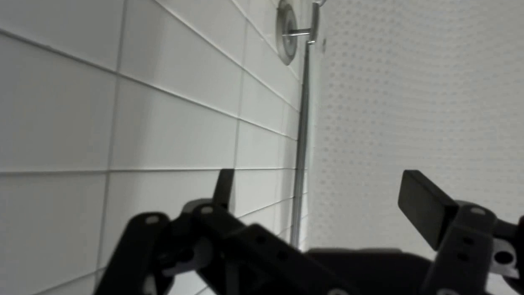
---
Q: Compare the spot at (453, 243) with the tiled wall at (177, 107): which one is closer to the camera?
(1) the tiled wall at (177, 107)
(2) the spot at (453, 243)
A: (2)
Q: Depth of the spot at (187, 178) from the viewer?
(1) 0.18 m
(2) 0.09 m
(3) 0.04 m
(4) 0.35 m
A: (4)
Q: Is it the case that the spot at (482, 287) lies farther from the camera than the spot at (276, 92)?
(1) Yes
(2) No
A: (2)
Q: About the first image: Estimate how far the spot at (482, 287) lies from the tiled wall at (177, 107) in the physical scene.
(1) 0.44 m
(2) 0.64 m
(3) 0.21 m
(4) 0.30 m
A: (4)
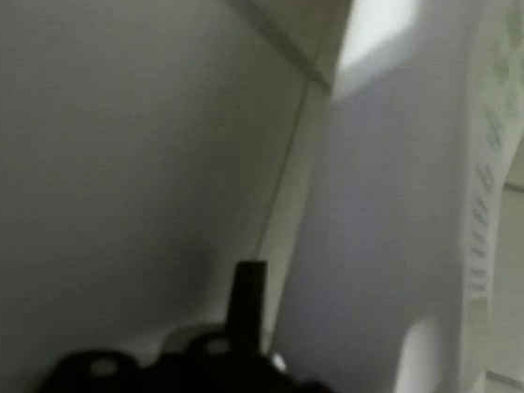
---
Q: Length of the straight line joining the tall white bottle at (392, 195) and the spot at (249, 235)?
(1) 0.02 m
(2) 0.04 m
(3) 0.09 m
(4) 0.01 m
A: (2)
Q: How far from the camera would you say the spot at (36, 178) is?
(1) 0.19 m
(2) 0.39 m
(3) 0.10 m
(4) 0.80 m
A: (3)
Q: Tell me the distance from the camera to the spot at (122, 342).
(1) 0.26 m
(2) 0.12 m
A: (2)
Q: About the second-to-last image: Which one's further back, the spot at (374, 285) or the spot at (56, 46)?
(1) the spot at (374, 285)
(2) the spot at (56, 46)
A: (2)
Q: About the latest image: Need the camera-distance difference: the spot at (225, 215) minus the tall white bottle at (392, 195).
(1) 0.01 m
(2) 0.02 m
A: (2)
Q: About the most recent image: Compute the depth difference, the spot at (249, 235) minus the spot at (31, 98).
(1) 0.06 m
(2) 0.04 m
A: (1)
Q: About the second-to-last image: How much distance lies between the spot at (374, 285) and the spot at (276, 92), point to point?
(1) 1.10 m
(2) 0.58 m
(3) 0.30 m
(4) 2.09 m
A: (2)
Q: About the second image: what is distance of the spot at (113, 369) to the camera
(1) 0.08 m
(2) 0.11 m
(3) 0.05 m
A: (2)
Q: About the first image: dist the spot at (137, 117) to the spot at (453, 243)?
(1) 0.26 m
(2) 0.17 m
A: (1)
